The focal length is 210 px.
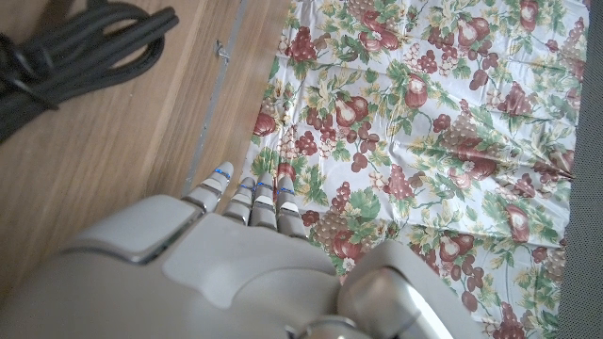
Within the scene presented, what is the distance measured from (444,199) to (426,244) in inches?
4.47

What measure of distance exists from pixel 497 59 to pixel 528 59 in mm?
81

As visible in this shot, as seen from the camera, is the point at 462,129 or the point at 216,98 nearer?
the point at 216,98

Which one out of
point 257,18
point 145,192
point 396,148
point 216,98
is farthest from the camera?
point 396,148

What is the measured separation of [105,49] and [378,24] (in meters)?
0.657

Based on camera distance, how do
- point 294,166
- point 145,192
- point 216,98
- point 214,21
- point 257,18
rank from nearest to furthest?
point 145,192
point 214,21
point 216,98
point 257,18
point 294,166

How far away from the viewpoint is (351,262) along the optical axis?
496 millimetres

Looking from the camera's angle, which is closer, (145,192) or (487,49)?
(145,192)

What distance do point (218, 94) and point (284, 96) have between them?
29.1cm

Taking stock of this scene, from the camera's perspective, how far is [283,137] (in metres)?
0.514

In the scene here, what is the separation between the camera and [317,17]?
53.5cm

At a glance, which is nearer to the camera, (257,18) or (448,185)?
(257,18)

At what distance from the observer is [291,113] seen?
1.733 ft

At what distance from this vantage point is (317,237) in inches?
19.67

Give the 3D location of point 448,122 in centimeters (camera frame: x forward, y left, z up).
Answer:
(52.4, -38.0, 12.0)

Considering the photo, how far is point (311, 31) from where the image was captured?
0.531m

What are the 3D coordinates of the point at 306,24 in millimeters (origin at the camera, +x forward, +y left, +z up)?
(533, -24, 353)

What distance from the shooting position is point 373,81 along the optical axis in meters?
0.524

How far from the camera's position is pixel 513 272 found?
0.518 metres

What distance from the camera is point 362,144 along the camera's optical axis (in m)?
0.541

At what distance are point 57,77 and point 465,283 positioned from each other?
0.709 m

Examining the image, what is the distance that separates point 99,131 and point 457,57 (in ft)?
2.472

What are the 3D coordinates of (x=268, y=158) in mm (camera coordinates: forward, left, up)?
(494, 68, 35)
